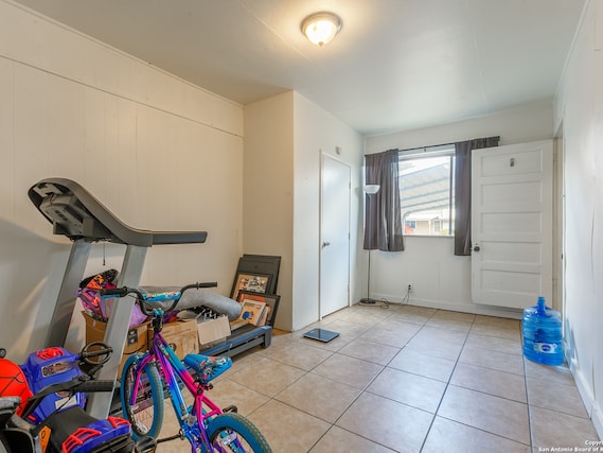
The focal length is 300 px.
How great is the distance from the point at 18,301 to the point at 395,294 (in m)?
4.60

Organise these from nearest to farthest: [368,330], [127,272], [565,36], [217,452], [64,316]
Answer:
1. [217,452]
2. [127,272]
3. [64,316]
4. [565,36]
5. [368,330]

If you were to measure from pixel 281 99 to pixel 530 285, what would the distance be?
3865mm

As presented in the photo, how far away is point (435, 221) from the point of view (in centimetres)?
471

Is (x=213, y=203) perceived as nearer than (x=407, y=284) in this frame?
Yes

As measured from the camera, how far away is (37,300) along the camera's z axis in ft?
6.93

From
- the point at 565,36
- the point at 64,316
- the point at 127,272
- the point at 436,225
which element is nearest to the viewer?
the point at 127,272

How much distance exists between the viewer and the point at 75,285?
202 cm

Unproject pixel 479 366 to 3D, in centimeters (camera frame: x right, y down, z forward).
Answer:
(159, 125, 274)

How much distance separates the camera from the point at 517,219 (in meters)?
3.96

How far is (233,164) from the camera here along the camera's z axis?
12.3ft

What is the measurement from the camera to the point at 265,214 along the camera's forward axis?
145 inches

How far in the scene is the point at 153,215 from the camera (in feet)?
9.45

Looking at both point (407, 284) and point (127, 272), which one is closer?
point (127, 272)

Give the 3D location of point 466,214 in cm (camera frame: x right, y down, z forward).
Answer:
(232, -16, 430)

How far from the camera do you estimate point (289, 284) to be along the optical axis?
11.5ft

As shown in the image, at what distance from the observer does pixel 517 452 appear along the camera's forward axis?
169 cm

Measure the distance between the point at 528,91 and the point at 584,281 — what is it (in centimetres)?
241

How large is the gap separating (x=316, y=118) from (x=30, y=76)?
2826 mm

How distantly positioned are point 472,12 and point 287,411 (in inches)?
123

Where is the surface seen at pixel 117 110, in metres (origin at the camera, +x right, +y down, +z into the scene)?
(-1.63, -1.02, 2.59)

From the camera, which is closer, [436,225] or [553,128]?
[553,128]

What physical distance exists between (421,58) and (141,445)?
3.39m
